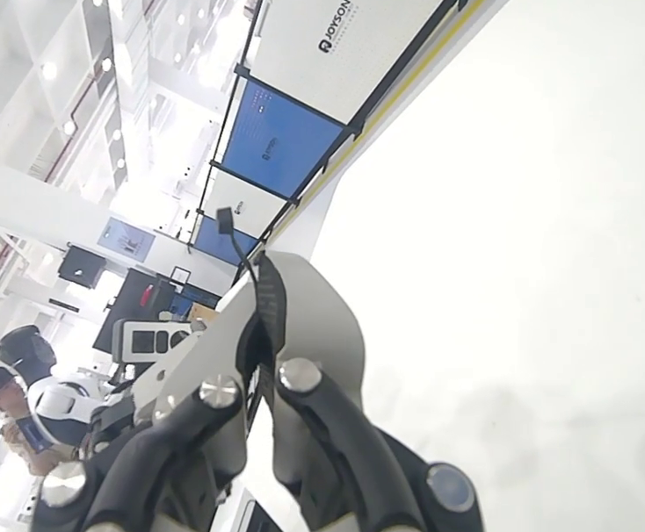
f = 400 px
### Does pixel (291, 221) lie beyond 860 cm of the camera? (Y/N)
N

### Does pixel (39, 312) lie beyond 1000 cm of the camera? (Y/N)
N

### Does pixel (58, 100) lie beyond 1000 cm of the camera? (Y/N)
N

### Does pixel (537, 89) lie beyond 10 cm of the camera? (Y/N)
Y

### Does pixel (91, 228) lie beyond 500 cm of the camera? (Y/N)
N

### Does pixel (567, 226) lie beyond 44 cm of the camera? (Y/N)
N

